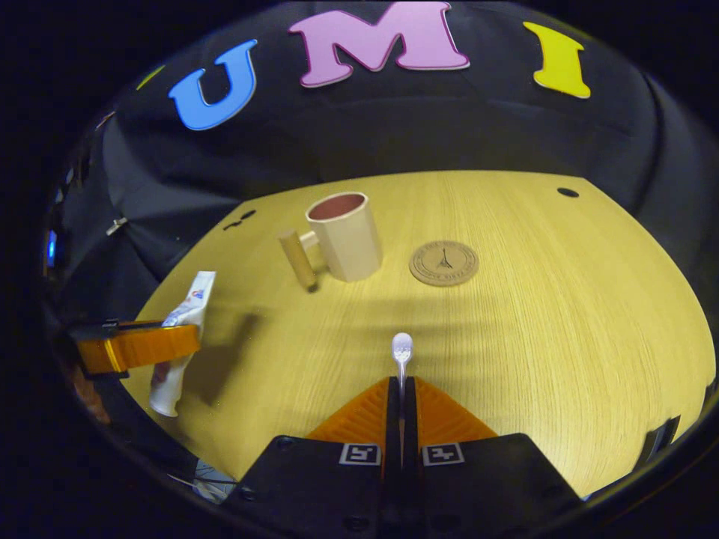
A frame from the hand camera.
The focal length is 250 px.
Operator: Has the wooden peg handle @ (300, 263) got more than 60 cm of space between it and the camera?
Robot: no
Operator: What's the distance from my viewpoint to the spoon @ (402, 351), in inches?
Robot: 5.4
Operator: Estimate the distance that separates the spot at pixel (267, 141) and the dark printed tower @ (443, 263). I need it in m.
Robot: 0.568
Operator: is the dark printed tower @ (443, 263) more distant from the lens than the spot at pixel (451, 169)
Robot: no
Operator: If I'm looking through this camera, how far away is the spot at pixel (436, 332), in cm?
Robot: 21.5
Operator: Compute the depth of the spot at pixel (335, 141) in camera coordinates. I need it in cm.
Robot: 51.3
